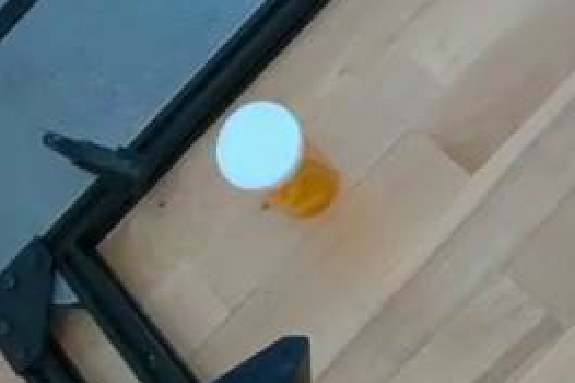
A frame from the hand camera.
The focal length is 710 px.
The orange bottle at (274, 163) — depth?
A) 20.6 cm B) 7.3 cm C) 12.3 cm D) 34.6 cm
D)

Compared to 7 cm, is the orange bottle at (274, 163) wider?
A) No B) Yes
A)

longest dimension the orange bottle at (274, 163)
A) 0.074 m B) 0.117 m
A)

